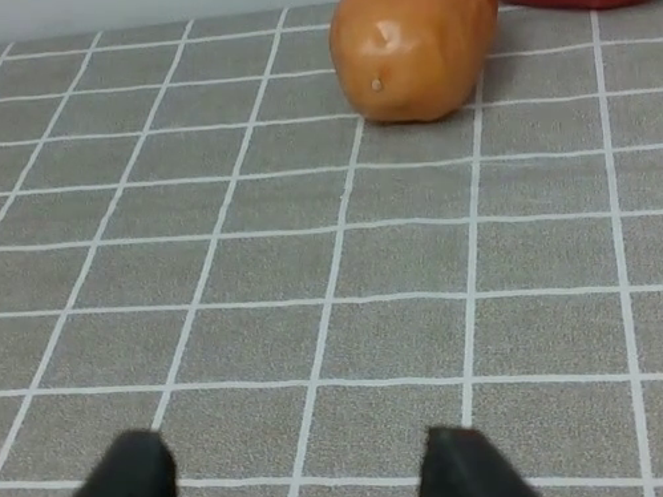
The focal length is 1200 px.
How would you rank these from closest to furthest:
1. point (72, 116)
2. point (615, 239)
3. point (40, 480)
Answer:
1. point (40, 480)
2. point (615, 239)
3. point (72, 116)

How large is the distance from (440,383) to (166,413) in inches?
3.33

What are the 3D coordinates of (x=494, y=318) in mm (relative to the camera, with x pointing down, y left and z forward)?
(22, -51, 382)

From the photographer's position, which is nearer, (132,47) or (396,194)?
(396,194)

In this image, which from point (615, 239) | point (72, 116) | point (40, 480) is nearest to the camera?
point (40, 480)

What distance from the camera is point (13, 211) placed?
1.569 ft

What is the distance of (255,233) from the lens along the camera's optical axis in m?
0.44

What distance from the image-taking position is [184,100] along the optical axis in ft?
1.73

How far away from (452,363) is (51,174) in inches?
8.30

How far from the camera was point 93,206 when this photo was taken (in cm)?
47.1

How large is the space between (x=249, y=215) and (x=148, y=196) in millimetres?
48

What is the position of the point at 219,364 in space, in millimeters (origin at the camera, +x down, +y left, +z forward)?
(37, 36, 384)

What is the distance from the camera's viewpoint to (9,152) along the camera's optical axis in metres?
0.52

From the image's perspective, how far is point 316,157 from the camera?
47.4cm

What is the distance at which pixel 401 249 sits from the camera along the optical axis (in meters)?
0.42

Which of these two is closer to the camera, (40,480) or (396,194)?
(40,480)

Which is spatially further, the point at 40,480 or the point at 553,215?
the point at 553,215

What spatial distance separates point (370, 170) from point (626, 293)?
0.12 m

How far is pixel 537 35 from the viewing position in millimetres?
523

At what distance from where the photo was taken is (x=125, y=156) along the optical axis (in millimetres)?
498

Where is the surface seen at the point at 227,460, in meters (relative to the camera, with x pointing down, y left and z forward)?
(0.062, 0.030, 0.351)

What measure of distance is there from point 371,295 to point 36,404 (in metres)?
0.12

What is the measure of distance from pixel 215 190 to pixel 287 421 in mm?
135
